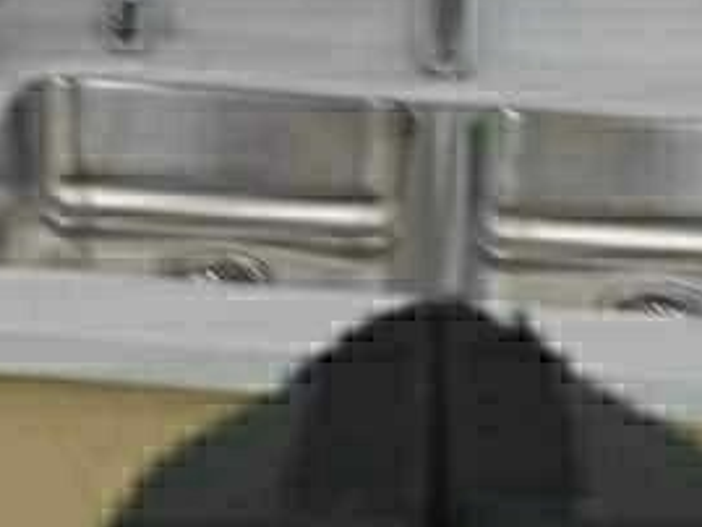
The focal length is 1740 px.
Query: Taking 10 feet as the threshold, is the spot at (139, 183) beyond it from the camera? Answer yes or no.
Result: no
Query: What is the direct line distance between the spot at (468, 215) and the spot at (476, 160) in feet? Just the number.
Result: 0.6
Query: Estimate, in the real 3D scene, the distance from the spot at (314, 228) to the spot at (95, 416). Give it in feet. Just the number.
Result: 1.3
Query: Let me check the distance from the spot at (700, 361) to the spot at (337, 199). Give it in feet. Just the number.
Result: 1.7
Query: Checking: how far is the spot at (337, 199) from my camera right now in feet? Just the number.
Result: 4.9
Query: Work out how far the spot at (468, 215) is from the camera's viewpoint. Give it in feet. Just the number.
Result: 4.3
